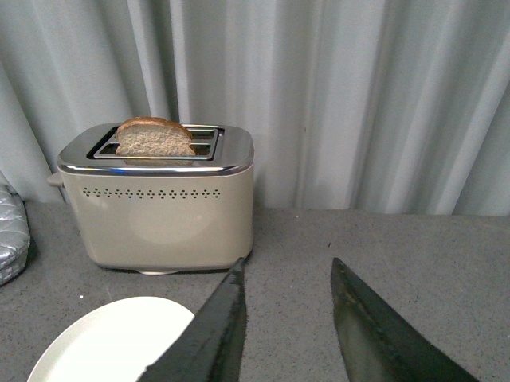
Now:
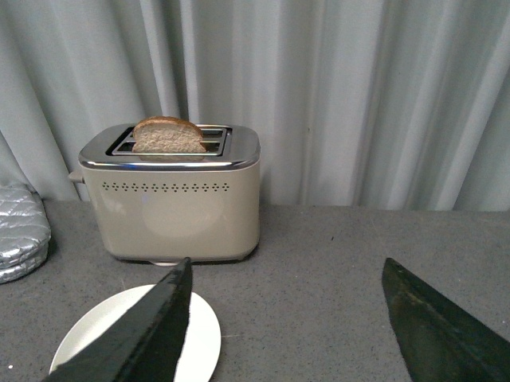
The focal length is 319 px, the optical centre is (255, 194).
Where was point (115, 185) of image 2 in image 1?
[97, 190]
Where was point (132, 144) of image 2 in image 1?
[116, 146]
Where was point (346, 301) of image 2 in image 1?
hidden
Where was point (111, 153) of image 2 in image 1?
[92, 157]
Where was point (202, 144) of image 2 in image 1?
[191, 147]
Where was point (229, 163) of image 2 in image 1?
[221, 168]
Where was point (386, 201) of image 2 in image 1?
[384, 205]
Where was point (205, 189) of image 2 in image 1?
[195, 195]
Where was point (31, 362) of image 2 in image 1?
out of view
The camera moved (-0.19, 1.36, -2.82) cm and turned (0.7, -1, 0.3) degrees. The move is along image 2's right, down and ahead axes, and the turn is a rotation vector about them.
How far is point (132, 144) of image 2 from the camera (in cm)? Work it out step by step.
Same point in image 1: (116, 146)
Lens distortion: small
With the camera's turn undone = (116, 146) rotated by (-0.7, 1, -0.3) degrees = (123, 151)
Parallax in x = 123 − 132 = -9 px, too small to triangulate
Depth ≈ 46.7 cm
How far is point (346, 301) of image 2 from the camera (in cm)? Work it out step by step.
Same point in image 1: hidden, so can't triangulate
Depth ≈ 44.5 cm
